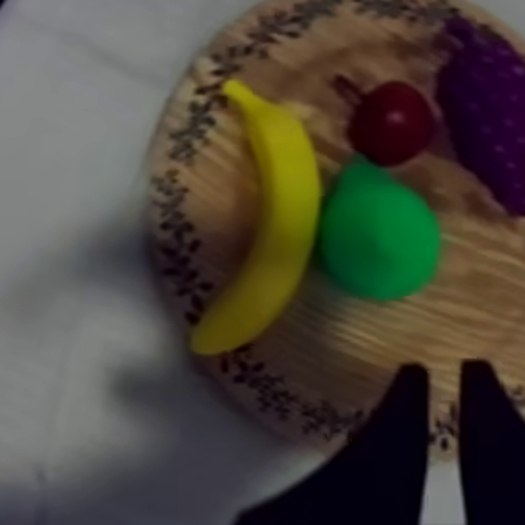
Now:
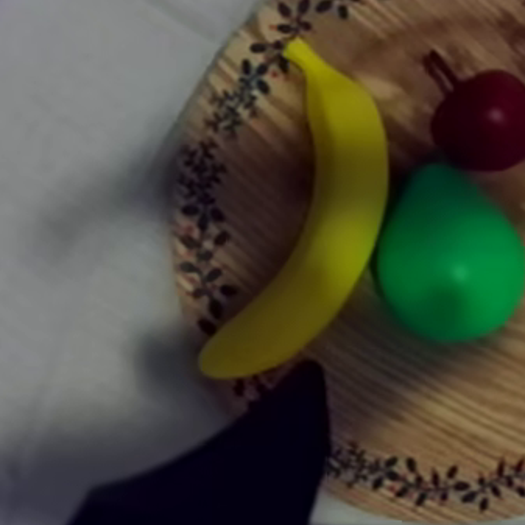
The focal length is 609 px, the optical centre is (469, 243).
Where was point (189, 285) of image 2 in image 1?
[174, 286]
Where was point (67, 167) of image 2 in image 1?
[58, 207]
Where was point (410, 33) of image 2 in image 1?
[319, 63]
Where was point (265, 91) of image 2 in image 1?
[212, 123]
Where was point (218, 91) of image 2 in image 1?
[174, 128]
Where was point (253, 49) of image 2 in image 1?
[196, 92]
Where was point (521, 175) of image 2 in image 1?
[426, 164]
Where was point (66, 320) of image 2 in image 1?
[72, 335]
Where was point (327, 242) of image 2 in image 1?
[279, 232]
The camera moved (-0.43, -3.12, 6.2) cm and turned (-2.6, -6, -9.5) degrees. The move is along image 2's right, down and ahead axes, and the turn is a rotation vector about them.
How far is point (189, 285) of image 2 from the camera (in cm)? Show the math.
Match in image 1: (174, 286)
Lens distortion: too large to triangulate
Estimated depth ≈ 23.6 cm
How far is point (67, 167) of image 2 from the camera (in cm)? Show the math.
Match in image 1: (58, 207)
Lens distortion: too large to triangulate
Estimated depth ≈ 22.3 cm
